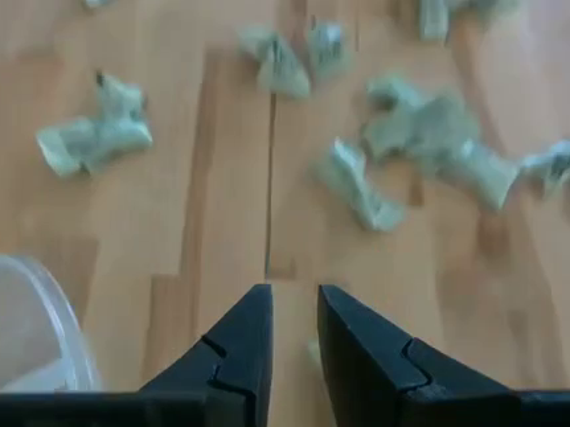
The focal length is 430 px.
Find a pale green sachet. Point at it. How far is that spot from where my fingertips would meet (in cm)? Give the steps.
Where the fingertips would meet: pixel (304, 308), depth ~ 10.9 cm
Pale green sachet: pixel (340, 171), depth ~ 23.3 cm
Ahead = object depth - fingertip depth = 23.3 - 10.9 = 12.4 cm
Right of the fingertips ~ 3.1 cm
Down from the fingertips ~ -5.3 cm
Straight-line distance = sqrt(ahead**2 + right**2 + down**2) = sqrt(12.4**2 + 3.1**2 + (-5.3)**2) = 13.8 cm
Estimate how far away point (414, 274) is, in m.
0.220
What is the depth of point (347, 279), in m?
0.218
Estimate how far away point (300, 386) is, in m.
0.198
